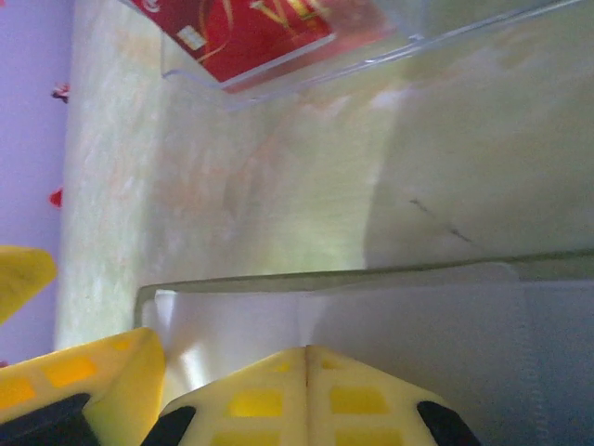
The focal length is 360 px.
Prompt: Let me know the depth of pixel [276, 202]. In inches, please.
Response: 5.3 inches

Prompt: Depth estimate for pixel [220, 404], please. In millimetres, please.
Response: 65 millimetres

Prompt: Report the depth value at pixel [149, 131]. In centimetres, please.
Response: 24.5 centimetres

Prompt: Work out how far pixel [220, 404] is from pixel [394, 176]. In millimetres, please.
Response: 68 millimetres

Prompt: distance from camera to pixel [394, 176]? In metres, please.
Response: 0.097 metres

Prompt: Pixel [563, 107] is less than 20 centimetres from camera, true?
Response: yes

